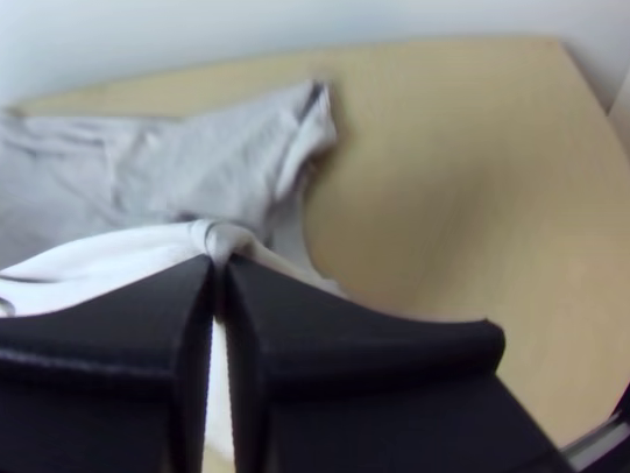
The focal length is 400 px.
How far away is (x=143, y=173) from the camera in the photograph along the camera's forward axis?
37.0 centimetres

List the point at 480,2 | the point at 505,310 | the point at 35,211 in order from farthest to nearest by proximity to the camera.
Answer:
the point at 480,2
the point at 35,211
the point at 505,310

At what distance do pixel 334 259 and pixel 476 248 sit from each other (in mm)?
115

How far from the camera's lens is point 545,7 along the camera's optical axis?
0.42m

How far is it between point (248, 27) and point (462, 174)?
0.30 m

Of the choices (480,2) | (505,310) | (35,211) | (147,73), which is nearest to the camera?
(505,310)

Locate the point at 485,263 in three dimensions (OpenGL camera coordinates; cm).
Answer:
(13.5, -2.6, -29.8)

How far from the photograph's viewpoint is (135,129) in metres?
0.40

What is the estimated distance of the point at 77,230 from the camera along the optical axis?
1.130 feet

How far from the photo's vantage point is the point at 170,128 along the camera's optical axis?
395 mm

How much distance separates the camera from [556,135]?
339mm

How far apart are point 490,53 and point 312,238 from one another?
30.1 cm

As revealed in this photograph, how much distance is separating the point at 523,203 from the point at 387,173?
12.7cm

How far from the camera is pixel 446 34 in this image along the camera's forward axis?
0.46m

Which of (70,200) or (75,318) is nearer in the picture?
(75,318)

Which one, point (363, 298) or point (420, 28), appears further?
point (420, 28)

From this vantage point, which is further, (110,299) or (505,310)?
(505,310)

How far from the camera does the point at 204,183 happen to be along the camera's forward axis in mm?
345

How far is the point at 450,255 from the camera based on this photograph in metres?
0.30

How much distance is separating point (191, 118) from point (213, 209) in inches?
5.11

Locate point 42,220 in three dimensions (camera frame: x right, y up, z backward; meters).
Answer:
(-0.285, 0.006, -0.354)

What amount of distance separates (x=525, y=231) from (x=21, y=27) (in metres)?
0.62

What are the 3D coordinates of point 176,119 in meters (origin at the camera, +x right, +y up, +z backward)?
(-0.149, 0.126, -0.402)
